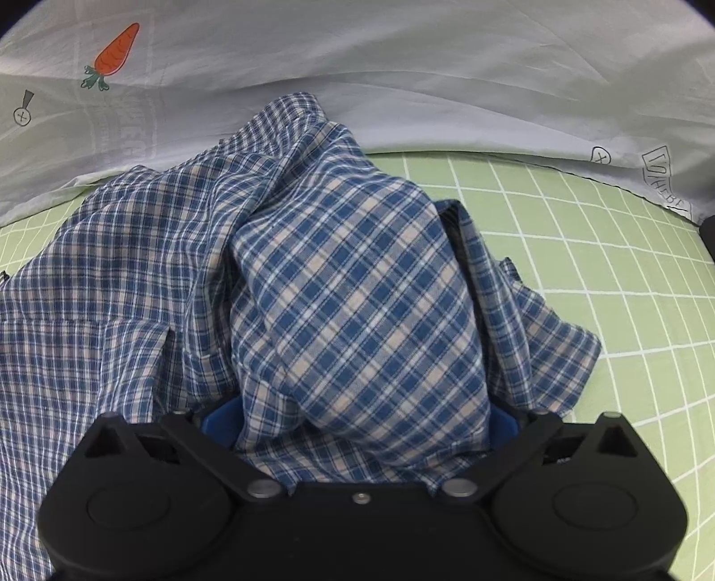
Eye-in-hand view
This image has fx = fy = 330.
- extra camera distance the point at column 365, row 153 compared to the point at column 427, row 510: 8 in
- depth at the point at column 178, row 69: 7 in
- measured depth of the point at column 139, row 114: 8 in
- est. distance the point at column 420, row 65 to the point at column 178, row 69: 8 in
